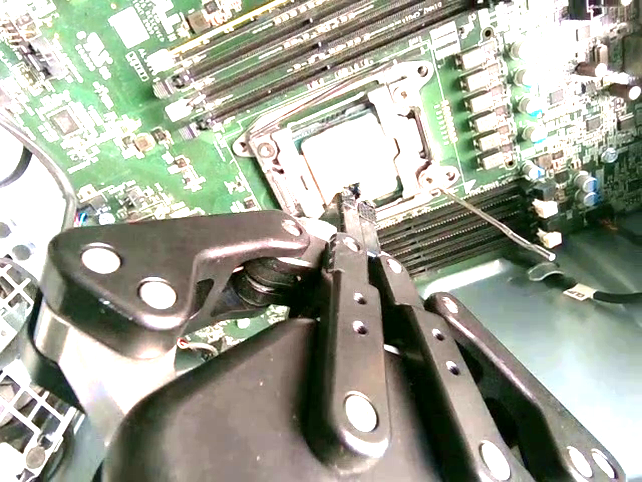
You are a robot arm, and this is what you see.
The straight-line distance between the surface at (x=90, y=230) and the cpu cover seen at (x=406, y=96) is 15.2cm.
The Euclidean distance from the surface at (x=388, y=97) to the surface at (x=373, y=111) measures 0.9cm.
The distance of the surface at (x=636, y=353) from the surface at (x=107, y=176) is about 26.1cm.
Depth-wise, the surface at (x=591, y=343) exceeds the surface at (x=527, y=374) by 7.7cm.
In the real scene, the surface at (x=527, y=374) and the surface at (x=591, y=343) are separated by 10.4cm, point to point.
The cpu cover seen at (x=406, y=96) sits 18.4cm from the camera.
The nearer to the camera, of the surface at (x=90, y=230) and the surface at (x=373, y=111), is the surface at (x=90, y=230).
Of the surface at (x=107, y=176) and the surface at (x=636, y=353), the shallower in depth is the surface at (x=636, y=353).
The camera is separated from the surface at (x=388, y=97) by 18.3cm.
